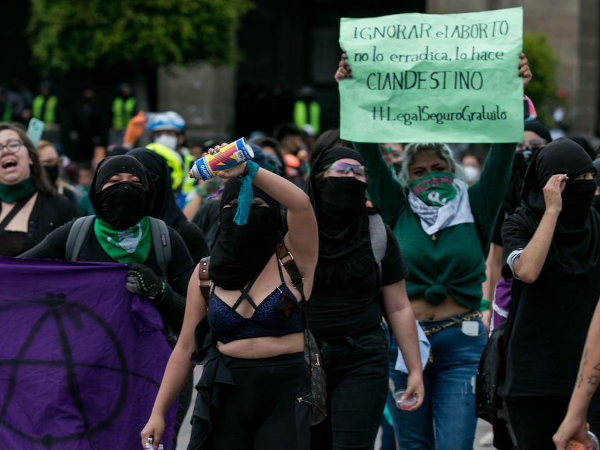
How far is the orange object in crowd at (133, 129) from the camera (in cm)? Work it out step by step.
Edge pixels: (143, 111), (126, 148)
Actual span ≈ 33.2 cm
Span in pixels = √((143 - 126)² + (148 - 111)²) = 41 px
Focal length ≈ 2620 px
Distance = focal length · actual span / span in pixels = 2620 · 33.2 / 41 = 2121.6 cm
